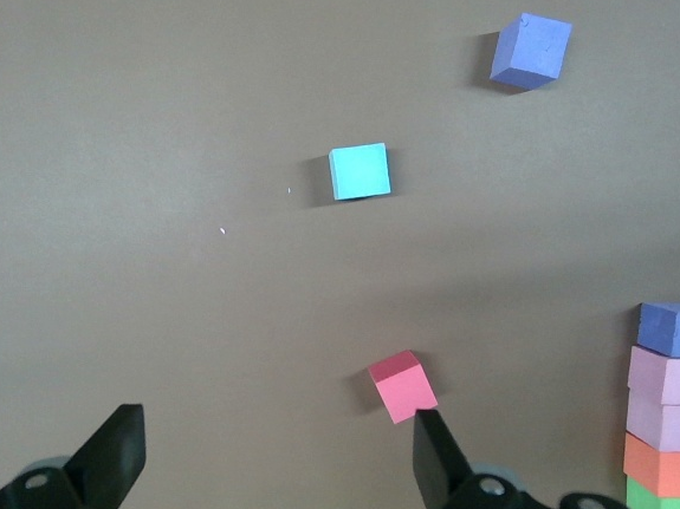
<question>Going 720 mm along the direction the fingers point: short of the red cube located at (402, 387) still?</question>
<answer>No.</answer>
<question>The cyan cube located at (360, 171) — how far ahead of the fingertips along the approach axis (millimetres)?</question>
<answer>383</answer>
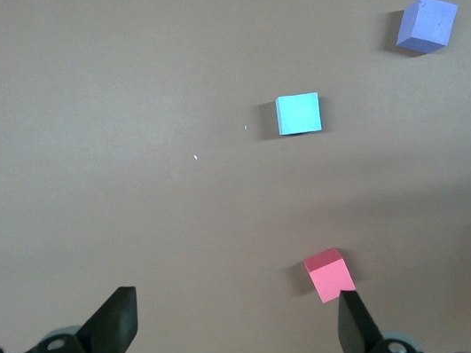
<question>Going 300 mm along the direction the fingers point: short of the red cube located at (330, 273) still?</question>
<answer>Yes.</answer>
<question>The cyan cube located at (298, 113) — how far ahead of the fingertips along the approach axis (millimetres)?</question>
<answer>384</answer>
